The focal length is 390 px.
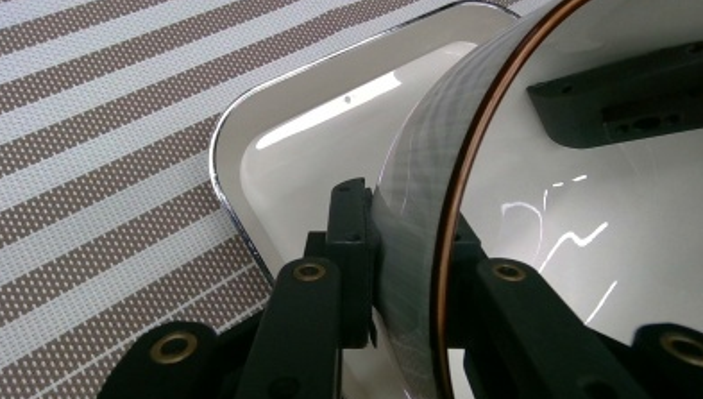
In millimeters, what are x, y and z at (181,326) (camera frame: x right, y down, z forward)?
(-28, 21, 64)

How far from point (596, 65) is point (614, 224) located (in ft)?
0.279

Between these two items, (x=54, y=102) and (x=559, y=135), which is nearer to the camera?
(x=559, y=135)

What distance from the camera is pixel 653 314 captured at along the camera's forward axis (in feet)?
0.479

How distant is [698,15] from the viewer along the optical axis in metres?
0.074

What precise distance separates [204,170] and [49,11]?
91 mm

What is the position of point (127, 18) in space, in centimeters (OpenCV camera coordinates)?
(-9.1, -7.4, 15.6)

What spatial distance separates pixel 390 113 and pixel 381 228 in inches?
3.58

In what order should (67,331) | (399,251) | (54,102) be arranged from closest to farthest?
(399,251) < (67,331) < (54,102)

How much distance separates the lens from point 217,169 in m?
0.127

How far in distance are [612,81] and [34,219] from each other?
0.559 feet

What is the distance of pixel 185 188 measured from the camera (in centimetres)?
14.0

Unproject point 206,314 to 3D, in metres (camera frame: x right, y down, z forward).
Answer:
(-0.048, 0.038, 0.129)

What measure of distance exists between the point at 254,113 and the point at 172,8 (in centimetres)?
6.7

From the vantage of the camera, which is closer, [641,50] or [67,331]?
[641,50]

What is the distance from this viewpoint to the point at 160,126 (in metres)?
0.145

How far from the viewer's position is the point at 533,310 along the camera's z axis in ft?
0.200

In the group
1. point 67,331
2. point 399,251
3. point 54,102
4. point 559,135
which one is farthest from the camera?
point 54,102

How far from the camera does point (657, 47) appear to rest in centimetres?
8.1

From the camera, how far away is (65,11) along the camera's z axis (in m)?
0.152

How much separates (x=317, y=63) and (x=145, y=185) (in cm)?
7.7

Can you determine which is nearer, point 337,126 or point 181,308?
point 181,308

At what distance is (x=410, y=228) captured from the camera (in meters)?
0.072
